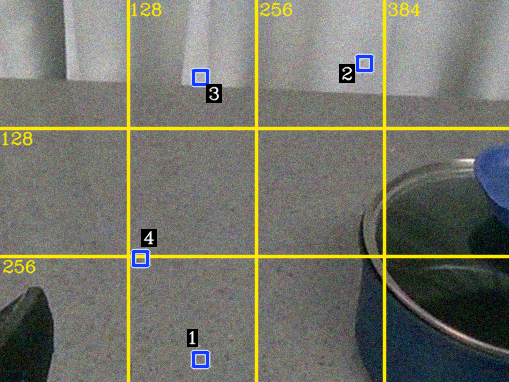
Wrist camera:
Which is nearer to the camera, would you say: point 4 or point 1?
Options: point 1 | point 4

point 1

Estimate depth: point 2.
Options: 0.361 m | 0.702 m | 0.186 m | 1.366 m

0.702 m

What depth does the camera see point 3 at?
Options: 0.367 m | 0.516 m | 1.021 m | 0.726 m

0.726 m

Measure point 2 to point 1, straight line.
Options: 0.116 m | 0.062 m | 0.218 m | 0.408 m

0.408 m

